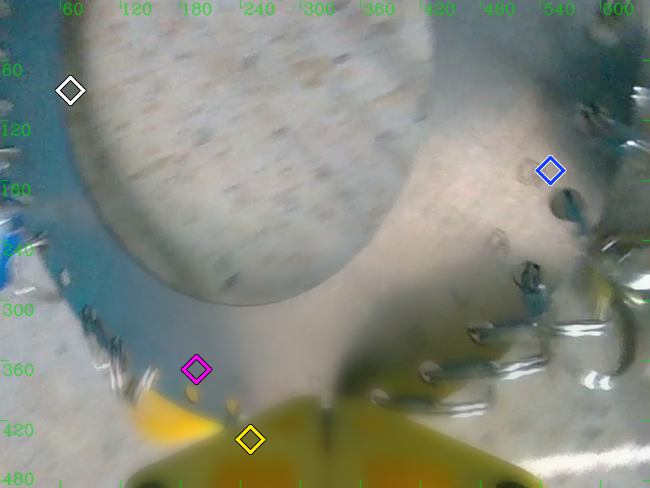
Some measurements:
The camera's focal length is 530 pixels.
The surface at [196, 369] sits 13.6 cm from the camera.
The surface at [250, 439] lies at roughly 7.5 cm from the camera.
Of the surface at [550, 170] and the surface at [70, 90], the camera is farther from the surface at [70, 90].
